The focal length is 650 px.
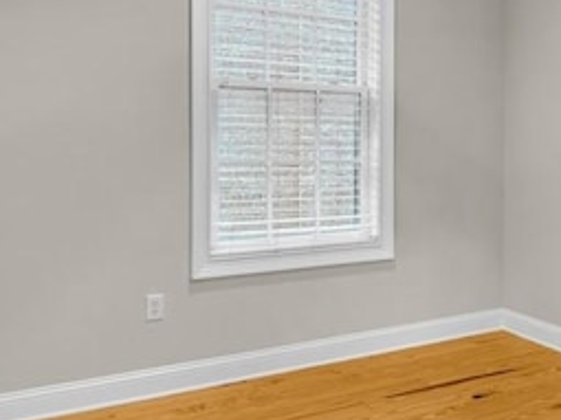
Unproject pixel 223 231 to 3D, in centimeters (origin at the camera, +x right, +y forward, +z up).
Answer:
(-26, 346, -10)

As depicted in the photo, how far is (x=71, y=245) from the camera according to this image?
320 centimetres

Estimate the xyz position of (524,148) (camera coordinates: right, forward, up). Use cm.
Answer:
(151, 383, 37)

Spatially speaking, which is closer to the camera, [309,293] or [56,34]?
[56,34]

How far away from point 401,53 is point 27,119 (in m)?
1.93

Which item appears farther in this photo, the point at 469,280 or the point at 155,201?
the point at 469,280

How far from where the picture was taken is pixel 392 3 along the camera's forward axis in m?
3.62

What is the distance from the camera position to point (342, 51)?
3.61m

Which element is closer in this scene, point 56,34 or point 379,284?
point 56,34

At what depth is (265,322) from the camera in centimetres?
357

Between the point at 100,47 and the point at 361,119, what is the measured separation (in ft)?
4.60

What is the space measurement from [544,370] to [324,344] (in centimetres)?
119

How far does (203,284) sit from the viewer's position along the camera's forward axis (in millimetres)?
3438

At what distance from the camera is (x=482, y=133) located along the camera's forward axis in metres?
3.95

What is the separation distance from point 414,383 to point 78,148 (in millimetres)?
1946

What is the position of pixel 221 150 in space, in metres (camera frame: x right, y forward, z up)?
(-0.28, 3.42, 0.31)

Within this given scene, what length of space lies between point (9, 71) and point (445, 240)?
244 cm

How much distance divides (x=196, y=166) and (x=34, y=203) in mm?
699

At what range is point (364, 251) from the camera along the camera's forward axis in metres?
3.73

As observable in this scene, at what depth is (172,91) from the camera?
10.8 feet

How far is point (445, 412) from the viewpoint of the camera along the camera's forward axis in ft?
9.65
